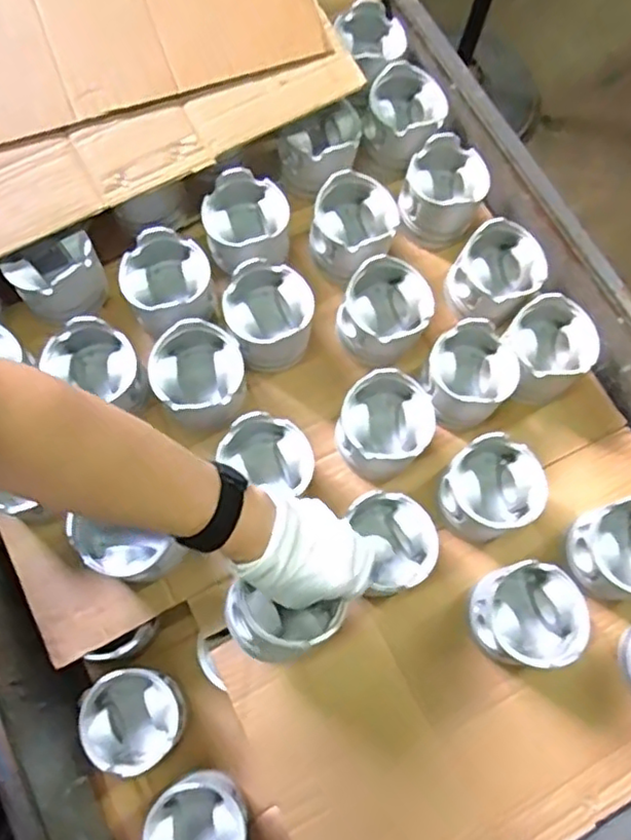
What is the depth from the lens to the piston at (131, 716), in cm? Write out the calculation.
Edges: (131, 667), (131, 777)
True size across the line of sight ≈ 11.3 cm
Apparent size = 777 - 667 = 110 px
Focal length ≈ 640 px
Depth = focal length × true size / apparent size = 640 × 11.3 / 110 = 65.7 cm
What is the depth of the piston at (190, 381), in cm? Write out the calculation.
Edges: (196, 318), (196, 430)
True size across the line of sight ≈ 11.8 cm
Apparent size = 430 - 318 = 112 px
Depth = focal length × true size / apparent size = 640 × 11.8 / 112 = 67.4 cm
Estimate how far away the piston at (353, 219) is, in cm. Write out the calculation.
Edges: (347, 169), (346, 282)
True size across the line of sight ≈ 12.9 cm
Apparent size = √((347 - 346)² + (282 - 169)²) = 113 px
Depth = focal length × true size / apparent size = 640 × 12.9 / 113 = 73.1 cm
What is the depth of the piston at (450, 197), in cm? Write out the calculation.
Edges: (471, 147), (420, 244)
True size across the line of sight ≈ 13.0 cm
Apparent size = √((471 - 420)² + (244 - 147)²) = 110 px
Depth = focal length × true size / apparent size = 640 × 13.0 / 110 = 75.6 cm
